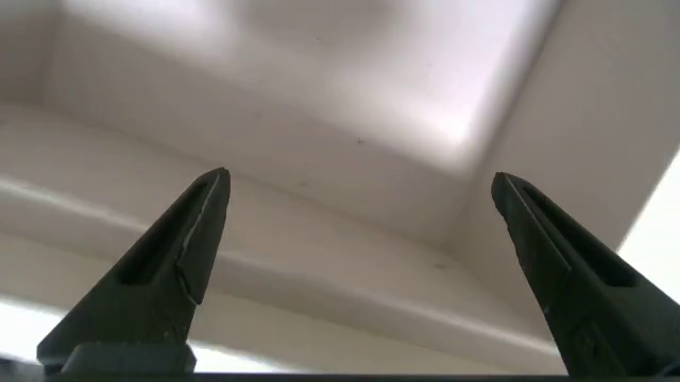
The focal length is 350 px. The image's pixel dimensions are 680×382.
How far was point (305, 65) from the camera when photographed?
0.259 meters

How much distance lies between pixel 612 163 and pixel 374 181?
156 mm

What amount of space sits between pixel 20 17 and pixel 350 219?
0.800 feet

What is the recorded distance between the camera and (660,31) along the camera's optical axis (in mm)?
178

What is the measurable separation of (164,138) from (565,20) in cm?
29.8

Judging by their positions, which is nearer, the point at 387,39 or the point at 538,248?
the point at 538,248

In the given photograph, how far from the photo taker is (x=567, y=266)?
0.293 ft

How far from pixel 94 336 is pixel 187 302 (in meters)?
0.024

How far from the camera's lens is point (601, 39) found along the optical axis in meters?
0.211

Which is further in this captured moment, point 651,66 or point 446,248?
point 446,248

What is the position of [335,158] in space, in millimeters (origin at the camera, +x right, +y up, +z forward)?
(-3, 25, 278)

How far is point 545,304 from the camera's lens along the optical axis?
0.327 feet

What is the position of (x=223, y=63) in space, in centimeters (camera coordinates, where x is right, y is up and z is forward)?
(-8.3, 9.2, 25.0)

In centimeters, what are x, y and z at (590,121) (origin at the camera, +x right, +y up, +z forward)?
(14.7, 4.1, 20.4)

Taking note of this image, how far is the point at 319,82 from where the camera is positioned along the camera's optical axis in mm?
263

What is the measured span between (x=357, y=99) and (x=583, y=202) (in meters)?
0.164

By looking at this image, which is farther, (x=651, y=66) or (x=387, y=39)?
(x=387, y=39)

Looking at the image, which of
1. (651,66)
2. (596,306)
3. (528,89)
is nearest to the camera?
(596,306)

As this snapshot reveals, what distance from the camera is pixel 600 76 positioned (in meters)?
0.205

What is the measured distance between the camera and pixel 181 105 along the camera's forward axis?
25.0cm

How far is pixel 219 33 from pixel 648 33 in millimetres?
257

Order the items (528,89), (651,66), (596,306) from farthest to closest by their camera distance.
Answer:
(528,89)
(651,66)
(596,306)

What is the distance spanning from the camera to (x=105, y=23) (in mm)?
232
